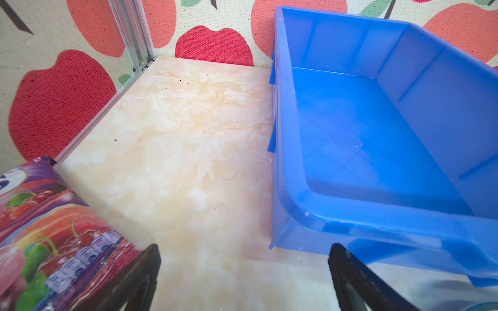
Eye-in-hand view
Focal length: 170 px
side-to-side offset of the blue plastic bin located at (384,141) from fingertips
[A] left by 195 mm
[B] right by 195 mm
[B]
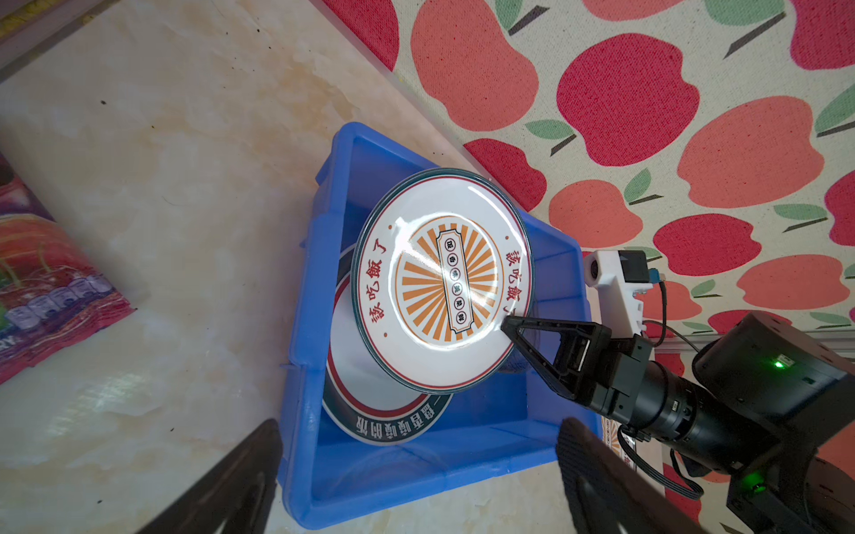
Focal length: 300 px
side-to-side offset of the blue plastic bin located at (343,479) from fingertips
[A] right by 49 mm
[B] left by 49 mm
[B]
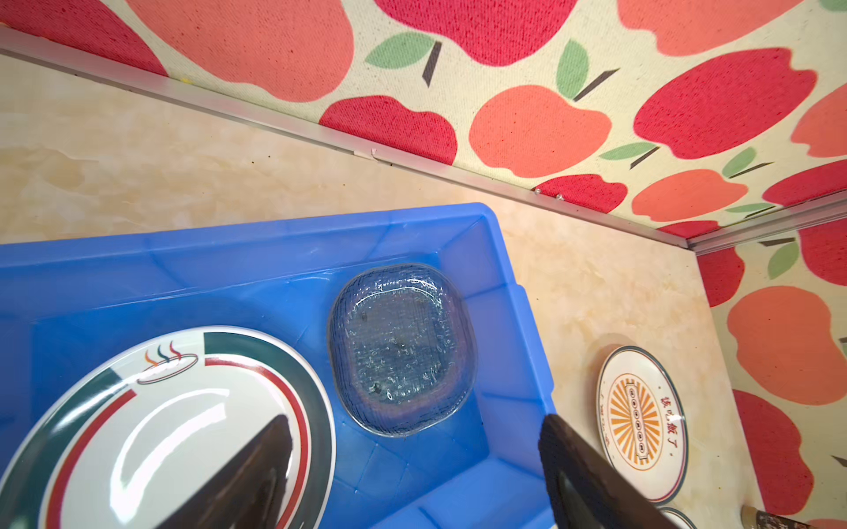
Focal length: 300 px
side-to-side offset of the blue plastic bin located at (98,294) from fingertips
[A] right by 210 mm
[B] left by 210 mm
[B]
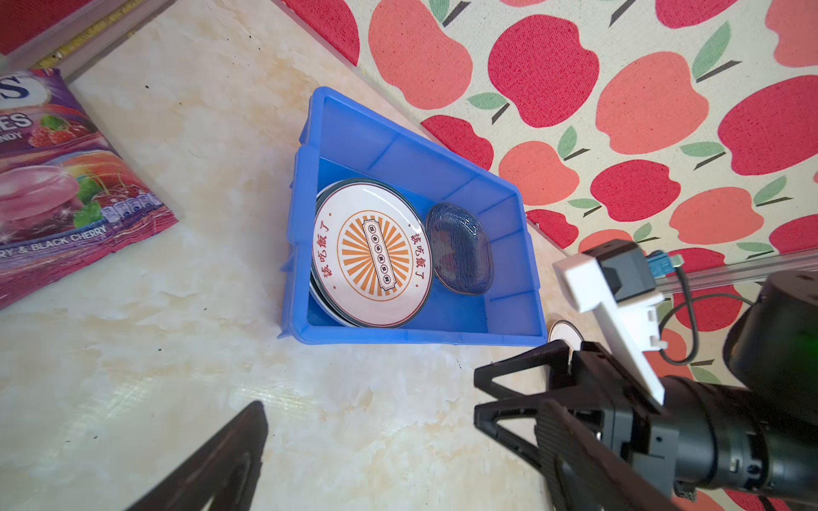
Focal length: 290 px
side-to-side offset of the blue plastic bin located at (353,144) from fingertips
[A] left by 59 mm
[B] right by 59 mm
[A]
